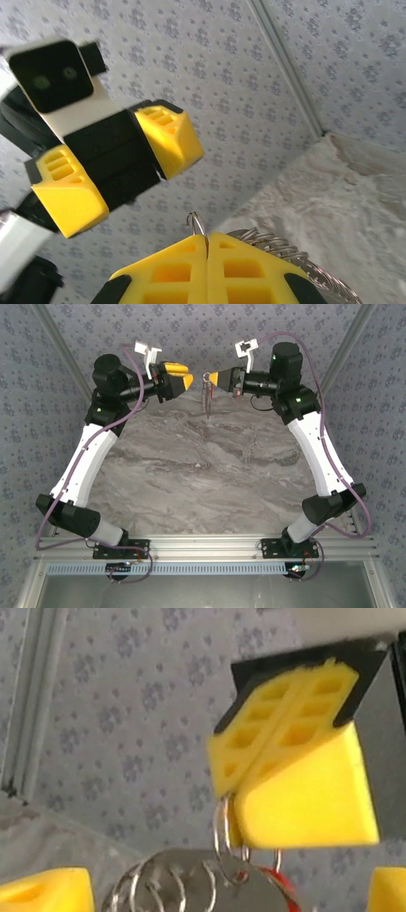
Measured from the camera, pixel (237, 653) is 77.0 centimetres away.
Measured from the camera, pixel (362, 783) is 15.1 centimetres away.
Measured from the camera, pixel (56, 898) is 8.2 centimetres away.
Measured from the camera, pixel (395, 712) is 17.1 centimetres away.
